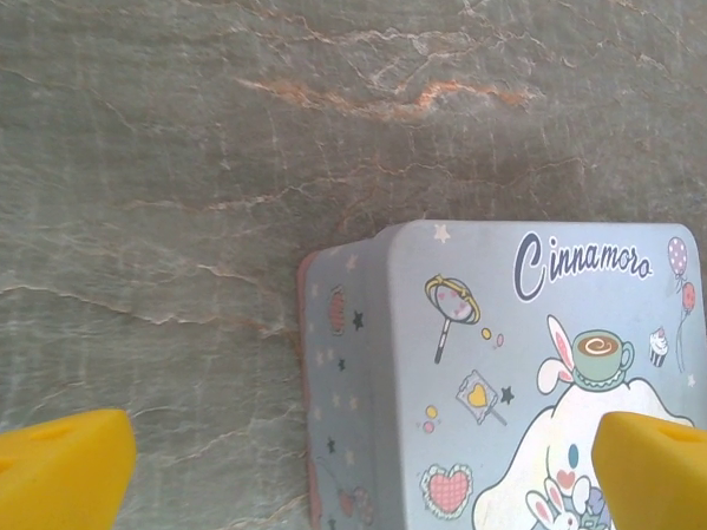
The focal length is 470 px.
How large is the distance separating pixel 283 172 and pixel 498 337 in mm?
110

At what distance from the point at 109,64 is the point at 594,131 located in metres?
0.287

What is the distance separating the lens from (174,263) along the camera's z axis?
6.83 inches

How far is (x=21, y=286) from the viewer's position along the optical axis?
15.0 centimetres

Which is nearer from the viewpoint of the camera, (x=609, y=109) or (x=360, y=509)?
(x=360, y=509)

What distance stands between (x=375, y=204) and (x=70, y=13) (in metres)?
0.138

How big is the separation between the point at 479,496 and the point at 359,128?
0.159 meters

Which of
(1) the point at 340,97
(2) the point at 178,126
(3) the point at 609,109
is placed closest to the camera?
(2) the point at 178,126

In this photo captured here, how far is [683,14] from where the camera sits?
38.1 centimetres

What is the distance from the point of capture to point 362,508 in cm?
15.1

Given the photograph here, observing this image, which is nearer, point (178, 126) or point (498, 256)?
point (498, 256)

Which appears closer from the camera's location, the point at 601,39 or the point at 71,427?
the point at 71,427

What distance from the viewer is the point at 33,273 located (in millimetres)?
152

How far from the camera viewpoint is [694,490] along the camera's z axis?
0.222ft

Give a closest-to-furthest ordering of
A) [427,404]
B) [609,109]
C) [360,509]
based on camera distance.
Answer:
1. [427,404]
2. [360,509]
3. [609,109]

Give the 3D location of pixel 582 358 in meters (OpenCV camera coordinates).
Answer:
(0.083, 0.034, 0.168)

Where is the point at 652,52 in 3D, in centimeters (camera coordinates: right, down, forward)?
(23.1, -16.4, 35.2)

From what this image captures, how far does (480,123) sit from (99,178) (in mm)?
192

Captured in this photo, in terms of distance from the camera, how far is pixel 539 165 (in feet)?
0.911

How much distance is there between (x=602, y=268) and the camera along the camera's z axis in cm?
17.7

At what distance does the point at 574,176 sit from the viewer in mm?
293

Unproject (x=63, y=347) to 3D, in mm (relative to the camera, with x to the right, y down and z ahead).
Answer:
(-97, 28, 155)
